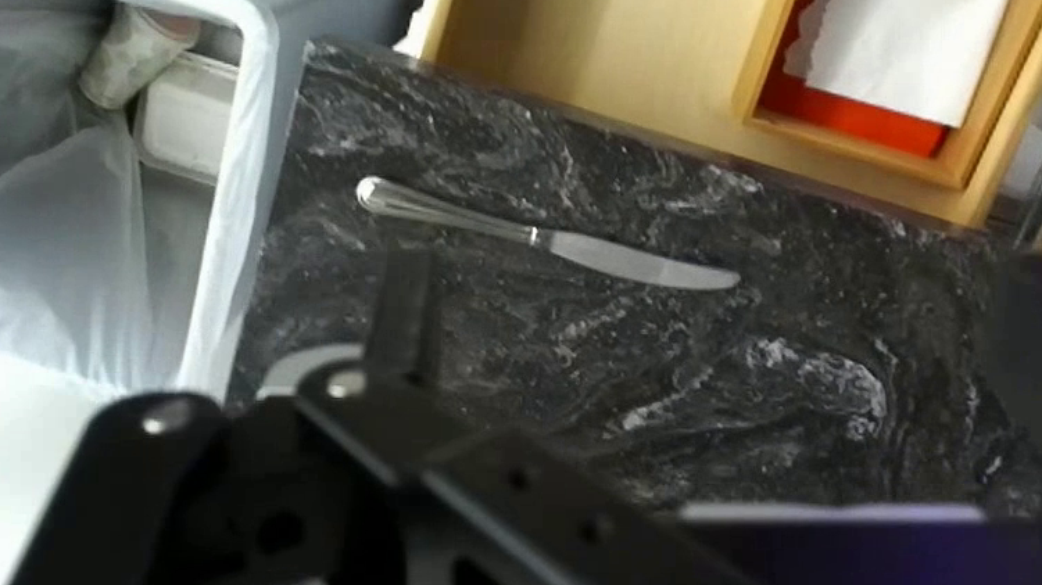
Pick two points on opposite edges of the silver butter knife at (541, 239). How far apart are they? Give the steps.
Actual span: about 22.8 cm
Opposite edges: (355, 190), (728, 289)
Span in pixels = sqrt((728 - 355)^2 + (289 - 190)^2) = 386 px
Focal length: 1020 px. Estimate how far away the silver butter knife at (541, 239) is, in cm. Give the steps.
Depth = focal length * actual span / span in pixels = 1020 * 22.8 / 386 = 60.2 cm
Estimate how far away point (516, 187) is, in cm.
59.6
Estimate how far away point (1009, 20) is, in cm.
66.6
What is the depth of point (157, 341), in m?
0.91
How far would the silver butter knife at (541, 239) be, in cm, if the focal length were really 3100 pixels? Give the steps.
Depth = focal length * actual span / span in pixels = 3100 * 22.8 / 386 = 183.1 cm
